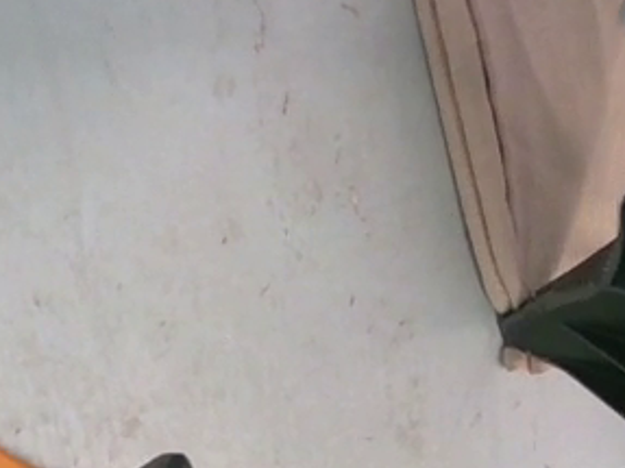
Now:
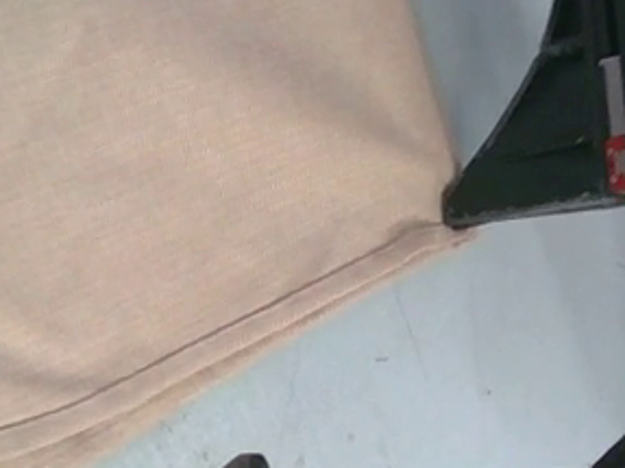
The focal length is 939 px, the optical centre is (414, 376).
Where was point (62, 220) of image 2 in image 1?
[374, 94]
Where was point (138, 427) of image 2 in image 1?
[374, 335]
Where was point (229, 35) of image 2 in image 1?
out of view
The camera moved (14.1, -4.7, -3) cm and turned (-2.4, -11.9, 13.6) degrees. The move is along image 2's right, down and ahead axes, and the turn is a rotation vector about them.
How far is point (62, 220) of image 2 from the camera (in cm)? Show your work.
Same point in image 1: (374, 94)
Lens distortion: small
Corrected for the turn = (374, 94) rotated by (2.4, 11.9, -13.6) degrees = (498, 44)
Shift in x = 498 − 62 = 436 px
Pixels from centre = 498 − 414 = 84 px
Depth = (focal length × move right − pixels from centre × move ahead) / shift = (939 × 14.1 − 84 × (-3)) / 436 = (13239.9 − (-252)) / 436 = 13491.9 / 436 = 30.9 cm
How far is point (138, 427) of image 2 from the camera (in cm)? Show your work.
Same point in image 1: (374, 335)
Lens distortion: small
Corrected for the turn = (374, 335) rotated by (2.4, 11.9, -13.6) degrees = (555, 282)
Shift in x = 555 − 138 = 417 px
Pixels from centre = 555 − 414 = 141 px
Depth = (focal length × move right − pixels from centre × move ahead) / shift = (939 × 14.1 − 141 × (-3)) / 417 = (13239.9 − (-423)) / 417 = 13662.9 / 417 = 32.8 cm
